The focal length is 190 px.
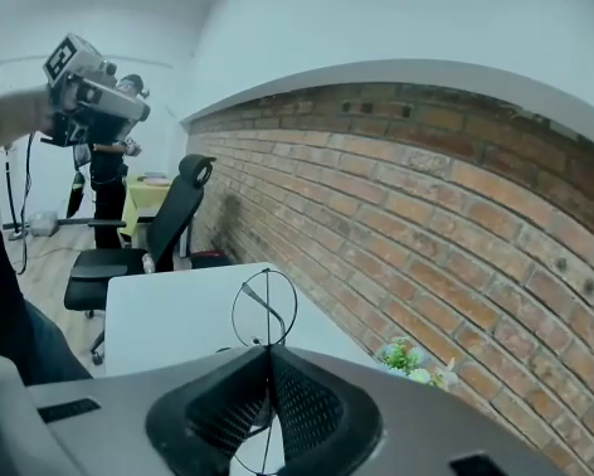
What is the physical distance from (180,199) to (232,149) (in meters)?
0.48

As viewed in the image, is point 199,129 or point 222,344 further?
point 199,129

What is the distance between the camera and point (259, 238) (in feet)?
2.86

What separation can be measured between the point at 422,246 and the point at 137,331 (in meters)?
0.67

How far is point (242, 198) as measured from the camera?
3.282 feet

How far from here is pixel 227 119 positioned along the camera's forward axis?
1.18 meters

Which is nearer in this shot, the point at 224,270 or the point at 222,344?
the point at 222,344

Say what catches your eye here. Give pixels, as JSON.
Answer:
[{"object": "glasses", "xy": [266, 306]}]

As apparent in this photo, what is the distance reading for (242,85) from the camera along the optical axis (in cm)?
72.7

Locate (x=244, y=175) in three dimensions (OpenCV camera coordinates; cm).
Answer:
(-27.6, -34.2, 98.1)

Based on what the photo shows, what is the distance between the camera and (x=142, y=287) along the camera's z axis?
0.41m

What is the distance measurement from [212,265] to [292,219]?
611 mm

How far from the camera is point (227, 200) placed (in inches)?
44.77

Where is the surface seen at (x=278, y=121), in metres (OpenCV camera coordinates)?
(-0.069, -0.518, 0.777)

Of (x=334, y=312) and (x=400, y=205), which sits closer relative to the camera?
(x=400, y=205)

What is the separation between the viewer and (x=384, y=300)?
467mm

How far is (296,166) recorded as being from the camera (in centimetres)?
70.7

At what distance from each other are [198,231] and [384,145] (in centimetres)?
161.9
